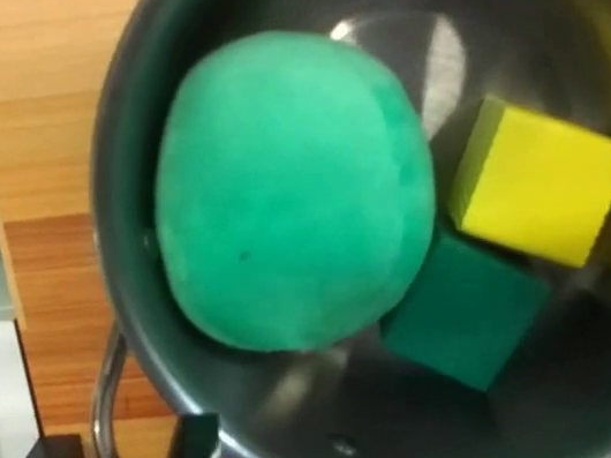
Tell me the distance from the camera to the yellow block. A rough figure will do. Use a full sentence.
Relative to the camera, the yellow block sits at a depth of 0.19 m.
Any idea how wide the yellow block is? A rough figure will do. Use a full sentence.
The yellow block is roughly 0.04 m across.
